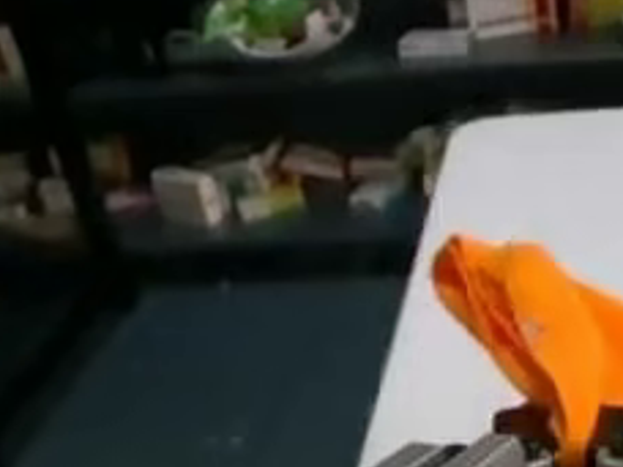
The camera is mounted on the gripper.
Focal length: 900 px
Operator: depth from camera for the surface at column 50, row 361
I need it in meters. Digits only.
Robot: 1.896
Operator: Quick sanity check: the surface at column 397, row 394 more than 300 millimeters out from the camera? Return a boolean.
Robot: true
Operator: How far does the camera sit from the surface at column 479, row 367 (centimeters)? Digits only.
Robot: 39.1
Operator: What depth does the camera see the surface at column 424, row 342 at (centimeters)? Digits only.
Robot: 41.4
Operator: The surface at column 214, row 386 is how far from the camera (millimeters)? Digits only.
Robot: 1765
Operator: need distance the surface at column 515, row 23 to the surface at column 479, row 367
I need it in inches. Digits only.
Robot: 56.1
